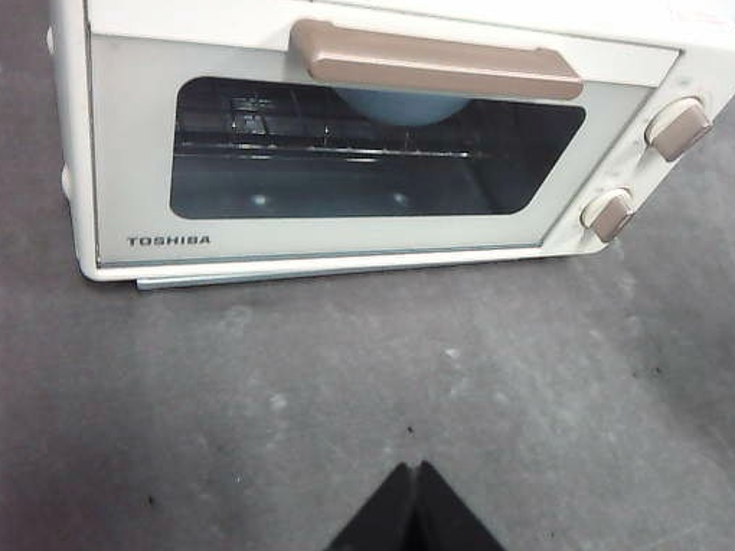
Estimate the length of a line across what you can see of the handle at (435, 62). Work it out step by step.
Actual span ≈ 2.3 cm
Opposite edges: (432, 91), (438, 41)
Apparent span = sqrt((438 - 432)^2 + (91 - 41)^2) = 50 px
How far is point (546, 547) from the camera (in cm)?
38.4
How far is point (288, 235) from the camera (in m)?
0.380
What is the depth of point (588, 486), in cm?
42.0
